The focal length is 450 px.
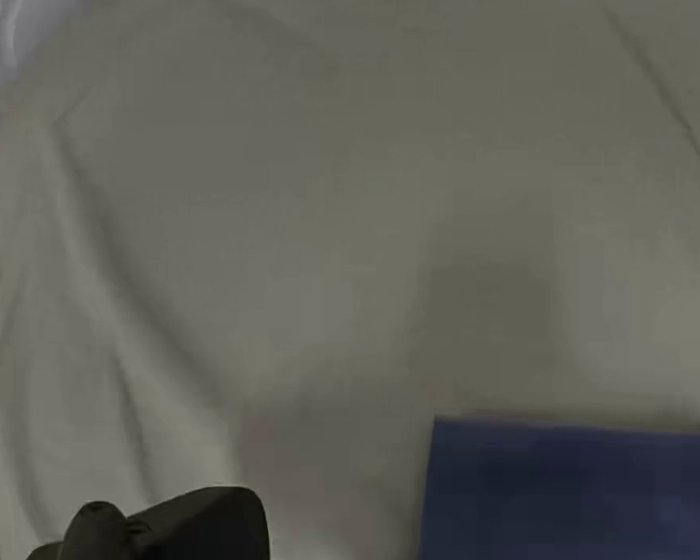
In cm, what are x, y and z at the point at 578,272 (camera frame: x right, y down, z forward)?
(8.1, -0.3, 14.7)

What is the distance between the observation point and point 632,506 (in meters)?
0.104

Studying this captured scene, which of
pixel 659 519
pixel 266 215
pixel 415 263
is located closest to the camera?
pixel 659 519

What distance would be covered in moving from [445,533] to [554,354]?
0.067 m

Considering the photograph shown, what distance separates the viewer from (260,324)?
0.170m

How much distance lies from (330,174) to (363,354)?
9.1 centimetres

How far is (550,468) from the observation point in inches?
4.63

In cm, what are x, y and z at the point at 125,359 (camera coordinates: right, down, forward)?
(-9.7, 3.1, 18.0)

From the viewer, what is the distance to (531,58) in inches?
9.11

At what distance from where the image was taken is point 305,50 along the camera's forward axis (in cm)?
28.4

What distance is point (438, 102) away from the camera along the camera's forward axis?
0.220 meters

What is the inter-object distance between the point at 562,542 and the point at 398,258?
0.373 feet

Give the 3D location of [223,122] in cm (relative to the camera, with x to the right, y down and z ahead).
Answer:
(-7.8, -9.0, 25.5)

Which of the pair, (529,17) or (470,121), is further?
(529,17)

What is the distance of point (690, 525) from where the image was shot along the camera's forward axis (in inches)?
3.69

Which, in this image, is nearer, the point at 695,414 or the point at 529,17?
the point at 695,414

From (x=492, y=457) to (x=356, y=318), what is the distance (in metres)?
0.067

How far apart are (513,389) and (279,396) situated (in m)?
0.078

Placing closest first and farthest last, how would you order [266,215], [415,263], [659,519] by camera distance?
1. [659,519]
2. [415,263]
3. [266,215]

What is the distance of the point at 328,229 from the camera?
7.37 inches

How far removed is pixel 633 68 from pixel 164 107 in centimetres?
30.2

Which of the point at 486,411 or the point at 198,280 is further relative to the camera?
the point at 198,280

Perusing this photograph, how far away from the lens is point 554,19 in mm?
258
